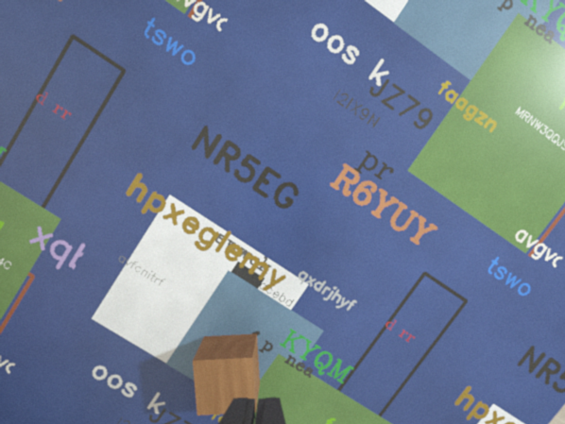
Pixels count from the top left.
### Does the extended centerline of the gripper come within 40 millimetres of the block?
No.

### Is point [334, 157] on the gripper's right or left side?
right

### I'm trying to aim at point [91, 142] — tell me the sideways and up/down shift. Give it in millimeters. Just the number. Use signs: + is right and down.
[-97, -71]

### Tell me the along-axis distance from the gripper's tips to the block. Give it in millimeters. Just the number.
104

